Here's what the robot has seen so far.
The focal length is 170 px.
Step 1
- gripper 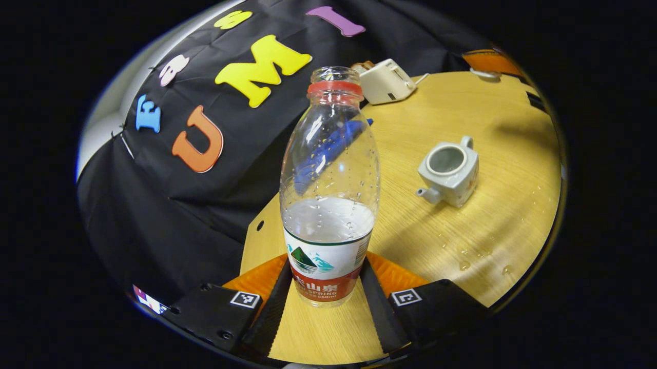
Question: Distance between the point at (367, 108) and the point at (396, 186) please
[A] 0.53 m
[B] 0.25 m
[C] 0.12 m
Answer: [A]

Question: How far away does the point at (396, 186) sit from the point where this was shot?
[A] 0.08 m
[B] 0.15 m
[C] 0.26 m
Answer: [C]

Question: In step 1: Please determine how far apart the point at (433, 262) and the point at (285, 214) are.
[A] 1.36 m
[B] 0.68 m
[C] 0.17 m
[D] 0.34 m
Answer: [C]

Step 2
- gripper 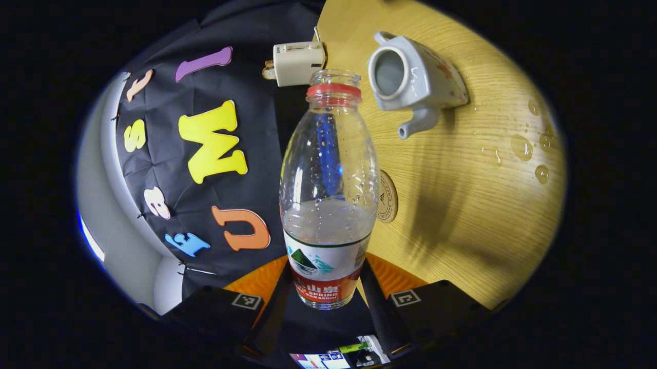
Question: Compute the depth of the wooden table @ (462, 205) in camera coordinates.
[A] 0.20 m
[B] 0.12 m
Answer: [B]

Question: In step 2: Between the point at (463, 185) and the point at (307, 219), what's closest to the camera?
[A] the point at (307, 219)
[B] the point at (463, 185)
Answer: [A]

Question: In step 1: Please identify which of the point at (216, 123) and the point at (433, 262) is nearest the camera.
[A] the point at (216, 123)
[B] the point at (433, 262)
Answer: [B]

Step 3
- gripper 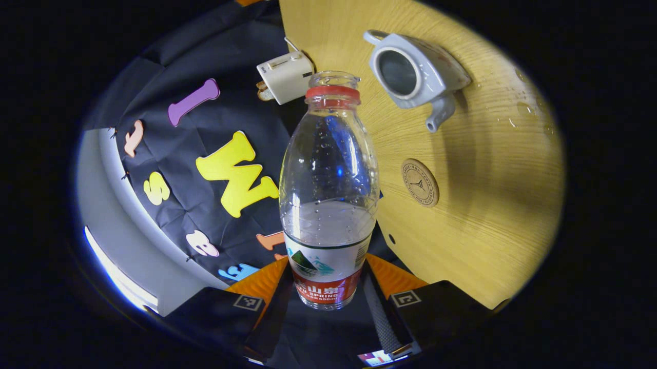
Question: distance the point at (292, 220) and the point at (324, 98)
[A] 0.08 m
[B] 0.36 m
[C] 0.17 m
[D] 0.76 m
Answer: [A]

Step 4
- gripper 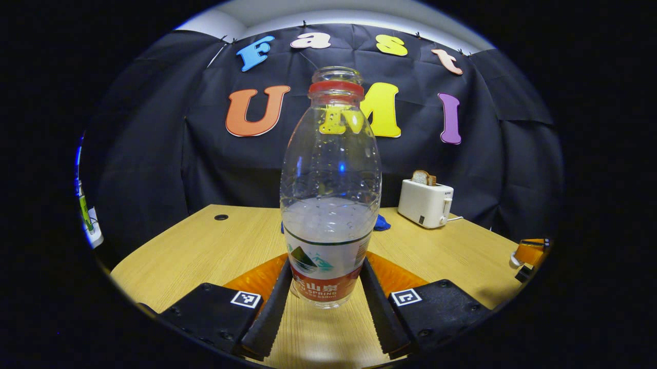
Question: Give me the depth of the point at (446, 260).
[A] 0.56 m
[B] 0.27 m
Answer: [B]

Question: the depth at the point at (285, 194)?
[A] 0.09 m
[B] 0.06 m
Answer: [A]

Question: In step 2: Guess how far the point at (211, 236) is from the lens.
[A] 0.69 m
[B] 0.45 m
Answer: [A]

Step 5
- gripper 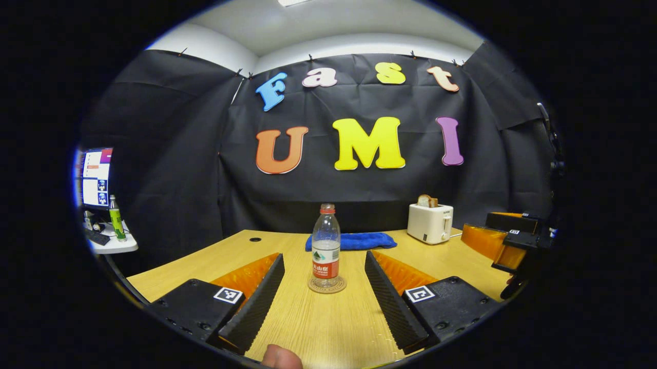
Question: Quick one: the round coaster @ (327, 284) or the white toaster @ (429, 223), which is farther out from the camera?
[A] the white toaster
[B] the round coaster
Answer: [A]

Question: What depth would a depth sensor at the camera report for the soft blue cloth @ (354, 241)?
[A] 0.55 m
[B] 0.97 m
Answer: [A]

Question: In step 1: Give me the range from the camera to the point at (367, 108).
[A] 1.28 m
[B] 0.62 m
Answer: [B]

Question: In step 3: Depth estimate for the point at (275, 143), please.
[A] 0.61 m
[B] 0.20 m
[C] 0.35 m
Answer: [A]

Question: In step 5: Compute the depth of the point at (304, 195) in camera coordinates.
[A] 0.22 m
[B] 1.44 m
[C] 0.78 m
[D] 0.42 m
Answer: [C]

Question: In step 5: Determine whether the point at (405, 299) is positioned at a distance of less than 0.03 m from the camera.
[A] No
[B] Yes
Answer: [A]

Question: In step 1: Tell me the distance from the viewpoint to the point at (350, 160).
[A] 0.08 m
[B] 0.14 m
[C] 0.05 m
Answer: [A]

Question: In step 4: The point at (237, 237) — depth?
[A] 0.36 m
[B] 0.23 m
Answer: [A]

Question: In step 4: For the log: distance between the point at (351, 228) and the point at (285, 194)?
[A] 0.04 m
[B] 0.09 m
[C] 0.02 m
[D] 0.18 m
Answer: [A]

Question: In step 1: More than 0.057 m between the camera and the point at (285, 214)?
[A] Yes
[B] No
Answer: [A]

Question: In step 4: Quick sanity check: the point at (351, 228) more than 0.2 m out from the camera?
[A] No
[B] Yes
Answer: [A]

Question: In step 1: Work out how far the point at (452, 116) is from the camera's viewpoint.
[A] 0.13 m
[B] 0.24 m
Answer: [B]

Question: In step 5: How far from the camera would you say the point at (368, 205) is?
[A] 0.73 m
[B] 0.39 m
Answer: [A]

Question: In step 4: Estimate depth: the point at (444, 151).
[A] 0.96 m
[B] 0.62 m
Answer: [B]

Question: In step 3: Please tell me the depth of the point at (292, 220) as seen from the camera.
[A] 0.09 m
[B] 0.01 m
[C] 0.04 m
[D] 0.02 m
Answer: [A]

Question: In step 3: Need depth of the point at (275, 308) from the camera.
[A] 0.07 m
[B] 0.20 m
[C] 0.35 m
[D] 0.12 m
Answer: [A]

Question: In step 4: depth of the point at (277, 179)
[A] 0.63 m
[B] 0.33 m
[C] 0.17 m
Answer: [A]

